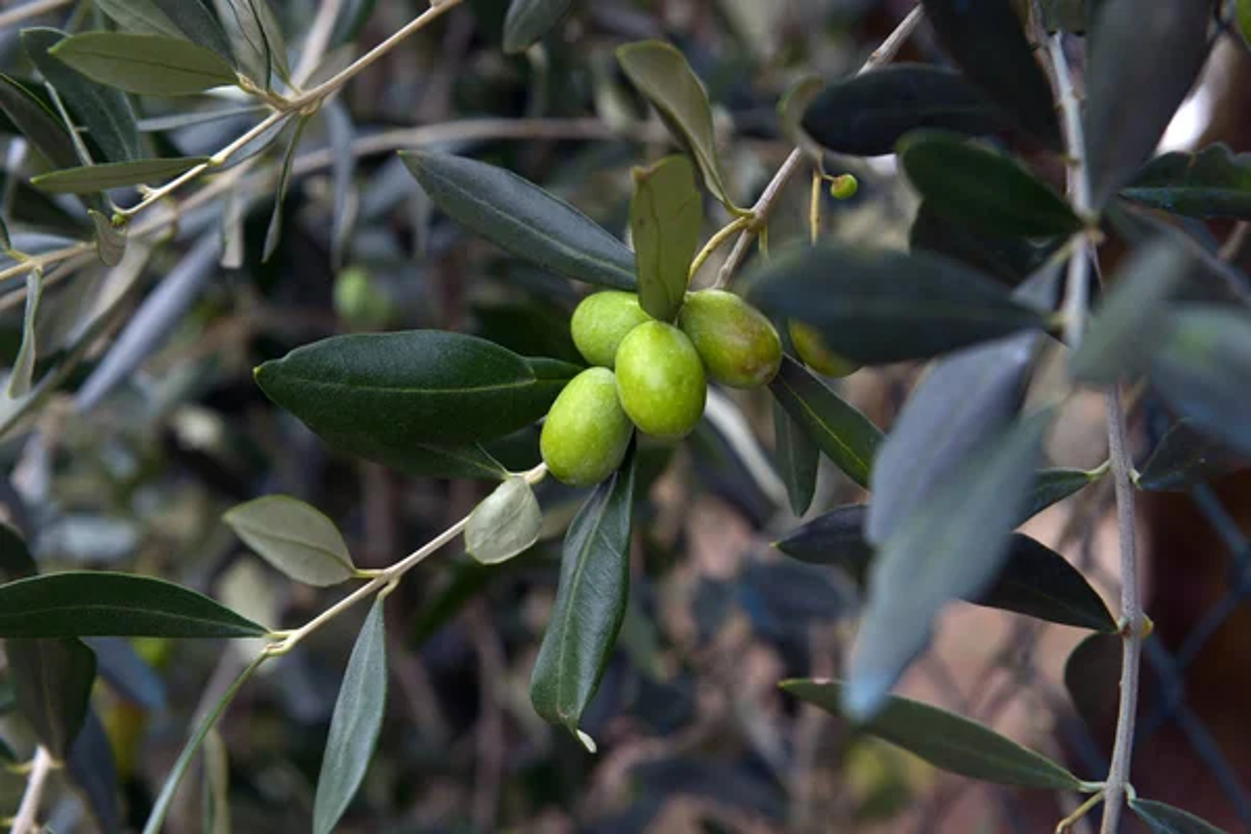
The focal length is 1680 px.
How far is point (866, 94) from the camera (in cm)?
27.5
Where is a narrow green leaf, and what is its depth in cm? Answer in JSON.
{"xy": [1008, 589], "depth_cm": 30.7}
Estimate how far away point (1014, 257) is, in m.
0.28
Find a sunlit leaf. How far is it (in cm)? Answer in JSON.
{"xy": [945, 739], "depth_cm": 30.6}
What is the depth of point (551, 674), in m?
0.31
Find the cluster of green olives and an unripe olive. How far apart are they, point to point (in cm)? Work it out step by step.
Cluster of green olives: pixel (649, 376), depth ≈ 28.7 cm
Unripe olive: pixel (661, 380), depth ≈ 28.7 cm
Difference in the image plane ≈ 0.2 cm
Depth difference = 28.7 - 28.7 = 0.0 cm
Straight-line distance = √(difference in the image plane² + depth difference²) = √(0.2² + 0.0²) = 0.2 cm
